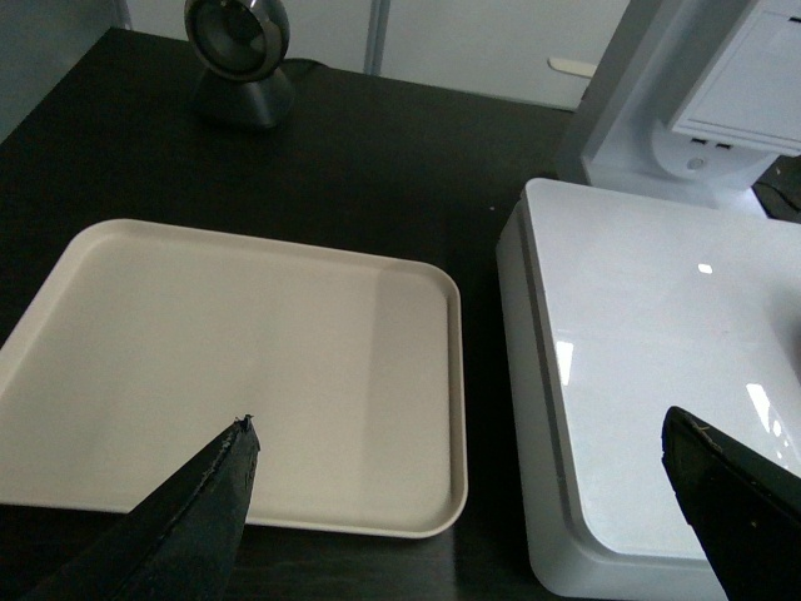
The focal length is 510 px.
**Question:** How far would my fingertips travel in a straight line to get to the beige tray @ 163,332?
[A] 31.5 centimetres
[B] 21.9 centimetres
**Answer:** [A]

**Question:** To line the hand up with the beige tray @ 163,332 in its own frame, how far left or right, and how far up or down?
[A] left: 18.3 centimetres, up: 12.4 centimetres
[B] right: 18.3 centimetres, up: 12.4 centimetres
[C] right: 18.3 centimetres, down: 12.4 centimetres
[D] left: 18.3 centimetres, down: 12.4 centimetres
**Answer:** [D]

